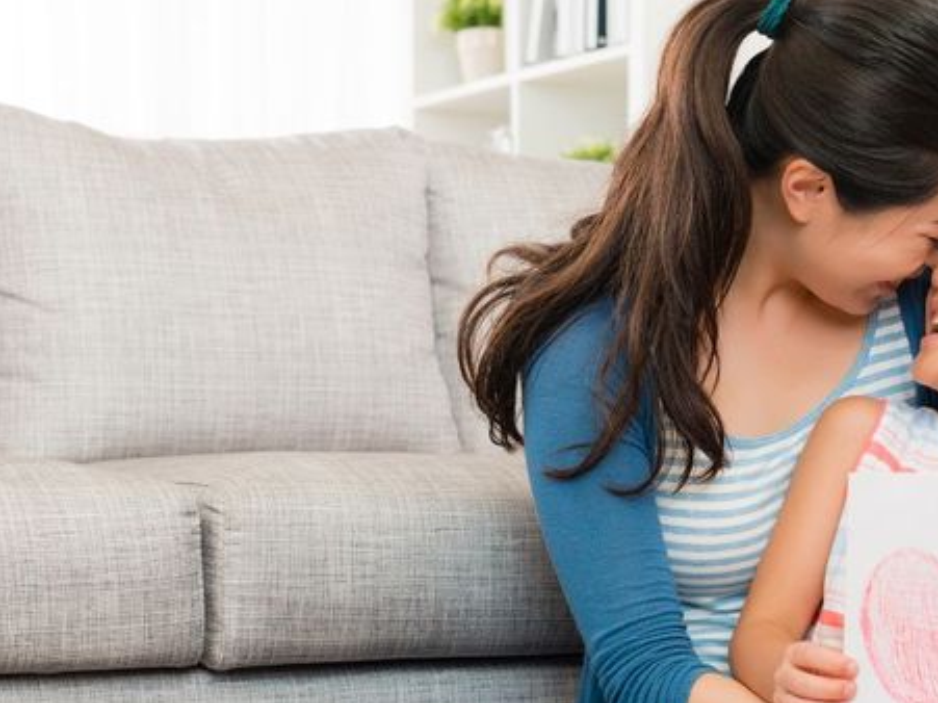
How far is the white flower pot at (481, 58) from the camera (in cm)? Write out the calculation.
Edge pixels: (478, 27), (478, 80)
Real span ≈ 11.1 cm
Span in pixels = 80 - 27 = 53 px
Focal length ≈ 1910 px
Depth = focal length · real span / span in pixels = 1910 · 11.1 / 53 = 400.0 cm
